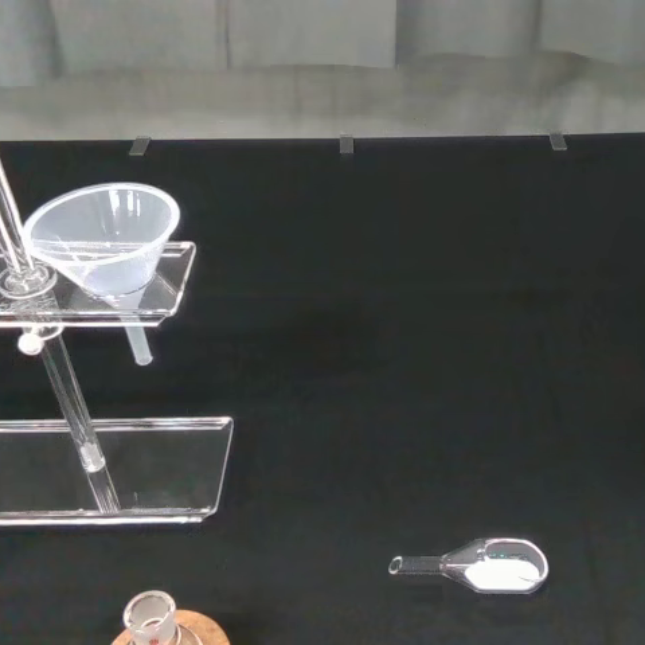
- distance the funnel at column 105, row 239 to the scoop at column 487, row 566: 32.9 cm
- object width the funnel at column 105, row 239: 7.7 cm
